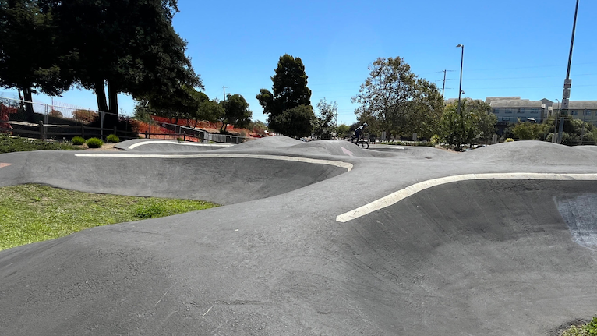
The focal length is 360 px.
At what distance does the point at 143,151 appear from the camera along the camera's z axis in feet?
61.8

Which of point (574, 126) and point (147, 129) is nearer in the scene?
point (147, 129)

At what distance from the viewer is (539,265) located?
6.79 m

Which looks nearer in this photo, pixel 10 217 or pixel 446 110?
pixel 10 217

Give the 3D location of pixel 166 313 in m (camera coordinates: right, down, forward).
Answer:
(-1.19, 1.35, 3.41)

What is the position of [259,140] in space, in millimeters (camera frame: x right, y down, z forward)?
(-2712, -1936, 28384)

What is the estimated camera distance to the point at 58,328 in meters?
3.42

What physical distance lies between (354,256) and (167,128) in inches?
1719

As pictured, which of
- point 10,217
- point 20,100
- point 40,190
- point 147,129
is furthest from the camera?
point 147,129

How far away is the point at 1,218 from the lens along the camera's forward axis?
31.0ft

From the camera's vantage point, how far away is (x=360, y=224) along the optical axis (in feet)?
19.3

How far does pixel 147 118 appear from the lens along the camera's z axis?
180 ft

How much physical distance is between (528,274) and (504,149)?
33.7 ft

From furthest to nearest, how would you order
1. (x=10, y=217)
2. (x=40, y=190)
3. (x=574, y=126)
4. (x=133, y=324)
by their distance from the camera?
(x=574, y=126) → (x=40, y=190) → (x=10, y=217) → (x=133, y=324)

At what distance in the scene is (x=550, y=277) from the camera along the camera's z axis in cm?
648

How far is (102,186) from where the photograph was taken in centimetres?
1422

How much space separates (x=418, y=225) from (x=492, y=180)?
133 inches

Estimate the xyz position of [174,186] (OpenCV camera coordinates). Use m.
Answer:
(-4.71, 0.81, 14.84)

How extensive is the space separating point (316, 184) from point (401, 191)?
212 centimetres

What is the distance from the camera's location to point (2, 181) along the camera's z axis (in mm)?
12803

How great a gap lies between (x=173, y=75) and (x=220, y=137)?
15.5 meters

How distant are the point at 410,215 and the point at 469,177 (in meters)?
2.95

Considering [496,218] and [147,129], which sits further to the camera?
[147,129]
